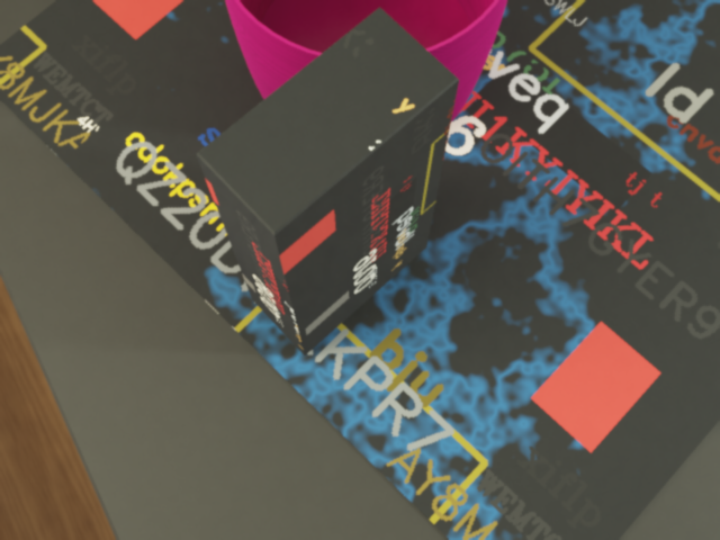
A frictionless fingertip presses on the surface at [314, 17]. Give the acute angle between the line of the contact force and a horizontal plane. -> 90°
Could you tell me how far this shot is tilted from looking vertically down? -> 19°
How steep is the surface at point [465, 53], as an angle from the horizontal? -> 89°
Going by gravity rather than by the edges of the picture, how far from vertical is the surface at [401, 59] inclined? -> 90°
